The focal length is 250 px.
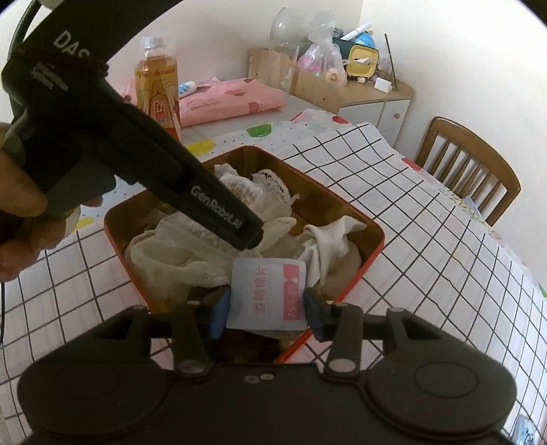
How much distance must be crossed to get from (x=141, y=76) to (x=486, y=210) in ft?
3.617

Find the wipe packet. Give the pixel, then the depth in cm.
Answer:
(268, 294), 13.1 cm

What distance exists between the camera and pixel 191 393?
0.047 m

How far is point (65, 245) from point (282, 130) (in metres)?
0.394

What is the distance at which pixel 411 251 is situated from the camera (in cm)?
28.1

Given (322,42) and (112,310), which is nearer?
(112,310)

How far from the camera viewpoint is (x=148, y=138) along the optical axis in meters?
0.078

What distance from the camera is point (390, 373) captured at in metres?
0.050

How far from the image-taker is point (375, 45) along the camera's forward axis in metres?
0.799

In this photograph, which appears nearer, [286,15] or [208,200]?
[208,200]

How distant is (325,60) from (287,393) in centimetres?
75.4

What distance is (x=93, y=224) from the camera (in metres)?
0.245

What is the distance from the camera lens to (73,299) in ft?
0.615

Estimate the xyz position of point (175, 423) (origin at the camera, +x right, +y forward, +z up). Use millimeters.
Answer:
(-18, 37, -37)

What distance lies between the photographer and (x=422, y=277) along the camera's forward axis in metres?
0.257

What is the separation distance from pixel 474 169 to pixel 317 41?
748 millimetres

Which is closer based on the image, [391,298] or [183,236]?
[183,236]

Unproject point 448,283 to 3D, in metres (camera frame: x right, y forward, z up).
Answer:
(0.221, 0.254, -0.061)
